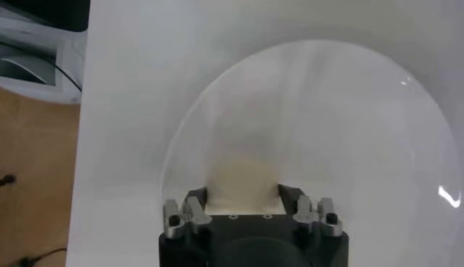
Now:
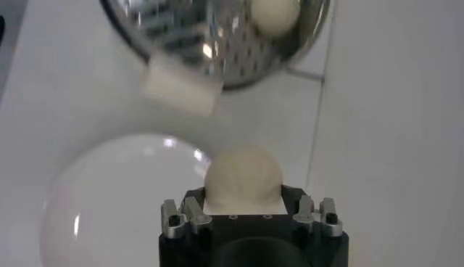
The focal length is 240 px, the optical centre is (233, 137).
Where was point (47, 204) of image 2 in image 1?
[166, 169]
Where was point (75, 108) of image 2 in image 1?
[189, 12]
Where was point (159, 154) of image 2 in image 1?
[329, 83]
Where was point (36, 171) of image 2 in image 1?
[145, 118]
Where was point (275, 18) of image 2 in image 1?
out of view
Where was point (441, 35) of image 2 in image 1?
out of view
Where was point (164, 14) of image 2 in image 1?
out of view
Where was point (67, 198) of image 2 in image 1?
[193, 159]
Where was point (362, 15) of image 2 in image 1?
out of view
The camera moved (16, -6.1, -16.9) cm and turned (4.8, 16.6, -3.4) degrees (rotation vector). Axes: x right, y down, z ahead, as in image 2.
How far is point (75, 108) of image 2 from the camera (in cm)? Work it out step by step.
In image 1: (189, 12)
Lens distortion: small
Without the rotation = (189, 12) rotated by (-4.8, -16.6, 3.4) degrees = (122, 22)
Disparity in y = 22 - 108 = -86 px
Pixels from centre = 22 - 137 = -115 px
Depth = (focal length * move down - pixels from centre * move ahead) / disparity = (240 * (-6.1) - (-115) * (-16.9)) / (-86) = (-1464 - 1943.5) / (-86) = -3407.5 / (-86) = 39.6 cm
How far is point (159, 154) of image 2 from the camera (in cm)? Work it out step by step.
In image 1: (329, 83)
Lens distortion: small
Without the rotation = (329, 83) rotated by (-4.8, -16.6, 3.4) degrees = (256, 110)
Disparity in x = 256 - 159 = 97 px
Pixels from centre = 256 - 233 = 23 px
Depth = (focal length * move right - pixels from centre * move ahead) / disparity = (240 * 16 - 23 * (-16.9)) / 97 = (3840 - (-388.7)) / 97 = 4228.7 / 97 = 43.6 cm
